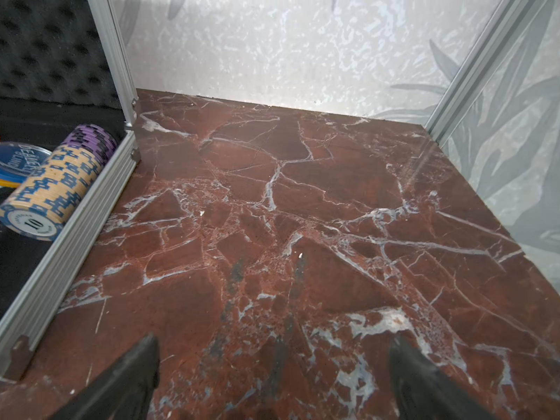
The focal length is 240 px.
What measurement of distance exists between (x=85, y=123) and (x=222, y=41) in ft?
0.793

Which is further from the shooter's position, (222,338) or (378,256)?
(378,256)

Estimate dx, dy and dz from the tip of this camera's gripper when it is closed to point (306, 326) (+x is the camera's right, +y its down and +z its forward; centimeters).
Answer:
(2.3, 3.0, 8.1)

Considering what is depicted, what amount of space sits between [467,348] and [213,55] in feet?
1.509

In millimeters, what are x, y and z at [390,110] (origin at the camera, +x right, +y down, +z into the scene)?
(204, -173, 452)

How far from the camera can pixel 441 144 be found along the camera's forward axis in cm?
46.2

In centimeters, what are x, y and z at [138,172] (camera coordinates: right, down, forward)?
(-15.6, -3.9, 25.2)

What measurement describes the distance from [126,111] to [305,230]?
8.43 inches

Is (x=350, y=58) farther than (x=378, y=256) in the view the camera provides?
Yes

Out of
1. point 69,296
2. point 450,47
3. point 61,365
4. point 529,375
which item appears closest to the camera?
point 61,365

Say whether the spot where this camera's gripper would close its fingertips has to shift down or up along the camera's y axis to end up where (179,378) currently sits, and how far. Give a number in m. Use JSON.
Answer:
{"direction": "down", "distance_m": 0.046}

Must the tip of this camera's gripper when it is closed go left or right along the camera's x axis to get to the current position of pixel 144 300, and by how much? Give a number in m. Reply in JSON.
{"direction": "left", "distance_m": 0.096}

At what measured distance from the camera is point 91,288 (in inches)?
6.59

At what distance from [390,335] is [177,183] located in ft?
0.772

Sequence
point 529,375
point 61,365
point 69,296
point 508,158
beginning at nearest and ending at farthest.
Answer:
point 61,365
point 69,296
point 529,375
point 508,158

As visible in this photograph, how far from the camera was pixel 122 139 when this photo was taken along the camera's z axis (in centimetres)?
24.4

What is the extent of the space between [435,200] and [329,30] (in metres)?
0.280

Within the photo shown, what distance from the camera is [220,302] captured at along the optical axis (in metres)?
0.177

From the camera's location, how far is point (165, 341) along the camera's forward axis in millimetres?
154

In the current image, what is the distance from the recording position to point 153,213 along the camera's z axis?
0.220 metres

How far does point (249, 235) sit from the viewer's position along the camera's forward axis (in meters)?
0.221

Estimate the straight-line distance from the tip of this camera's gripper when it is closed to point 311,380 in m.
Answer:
0.083

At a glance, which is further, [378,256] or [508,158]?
[508,158]

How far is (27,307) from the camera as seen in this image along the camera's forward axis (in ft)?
0.424

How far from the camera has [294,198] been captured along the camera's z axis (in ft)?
0.865

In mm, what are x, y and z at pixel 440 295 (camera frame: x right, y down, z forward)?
(141, 70, 214)

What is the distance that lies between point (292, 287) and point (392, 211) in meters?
0.154
